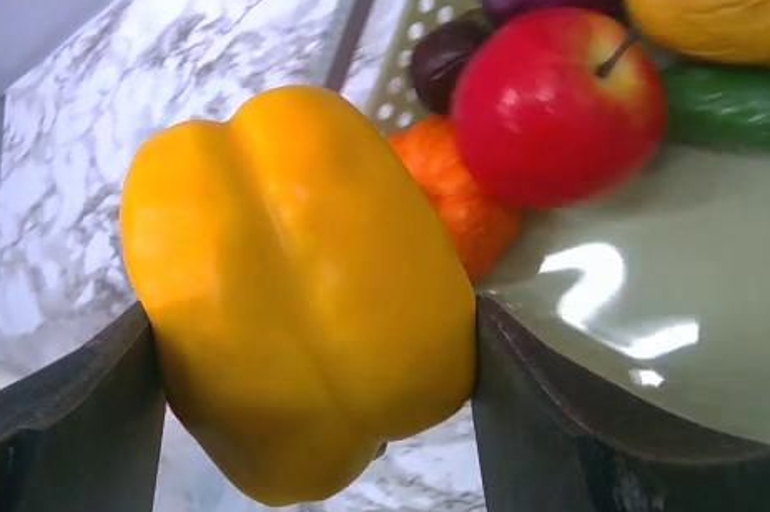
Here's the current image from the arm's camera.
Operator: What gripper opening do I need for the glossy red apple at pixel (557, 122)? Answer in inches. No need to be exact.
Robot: Roughly 3 in
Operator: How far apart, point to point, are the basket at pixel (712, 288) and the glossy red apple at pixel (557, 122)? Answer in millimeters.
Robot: Roughly 98 mm
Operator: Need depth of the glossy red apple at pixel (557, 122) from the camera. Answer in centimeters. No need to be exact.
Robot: Roughly 24 cm
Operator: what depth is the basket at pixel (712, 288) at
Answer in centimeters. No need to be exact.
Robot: Roughly 26 cm
